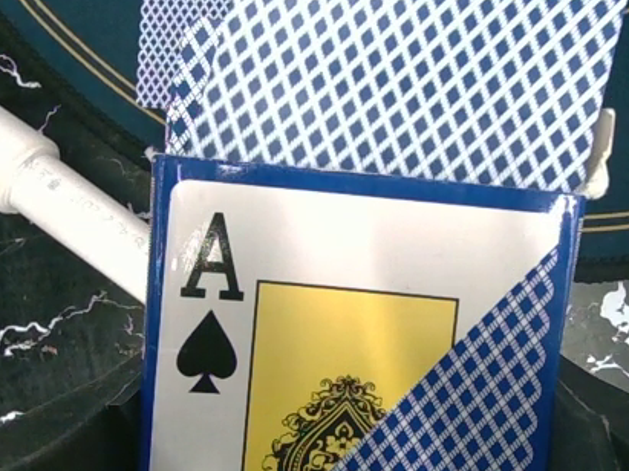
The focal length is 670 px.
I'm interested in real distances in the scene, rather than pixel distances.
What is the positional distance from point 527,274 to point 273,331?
0.039 meters

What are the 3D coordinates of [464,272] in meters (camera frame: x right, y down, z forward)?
(0.023, 0.006, 0.099)

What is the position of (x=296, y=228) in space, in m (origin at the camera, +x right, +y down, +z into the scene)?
(-0.003, -0.001, 0.100)

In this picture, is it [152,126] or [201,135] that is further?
[152,126]

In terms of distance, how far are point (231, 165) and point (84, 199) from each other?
171mm

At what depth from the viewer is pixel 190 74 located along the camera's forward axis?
0.103 m

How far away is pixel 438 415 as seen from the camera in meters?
0.099

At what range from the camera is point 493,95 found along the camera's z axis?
0.098m

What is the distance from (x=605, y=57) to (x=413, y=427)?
0.062 meters

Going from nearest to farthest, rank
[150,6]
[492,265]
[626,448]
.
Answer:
1. [626,448]
2. [492,265]
3. [150,6]

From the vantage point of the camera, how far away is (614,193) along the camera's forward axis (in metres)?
0.242

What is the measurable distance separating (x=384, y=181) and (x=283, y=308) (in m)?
0.024

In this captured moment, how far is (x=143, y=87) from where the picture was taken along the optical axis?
27.0 cm

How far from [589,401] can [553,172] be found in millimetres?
34

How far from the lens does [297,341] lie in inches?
3.95

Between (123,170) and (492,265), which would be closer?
(492,265)

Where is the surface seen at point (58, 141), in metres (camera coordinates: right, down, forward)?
(-0.105, -0.039, 0.283)

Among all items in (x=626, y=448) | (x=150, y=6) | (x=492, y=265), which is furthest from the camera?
(x=150, y=6)

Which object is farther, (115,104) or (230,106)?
(115,104)

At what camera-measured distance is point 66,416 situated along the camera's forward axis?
3.66 inches

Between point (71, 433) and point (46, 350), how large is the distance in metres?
0.215

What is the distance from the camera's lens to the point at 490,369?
3.88 inches

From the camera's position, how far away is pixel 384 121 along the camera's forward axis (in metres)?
0.100
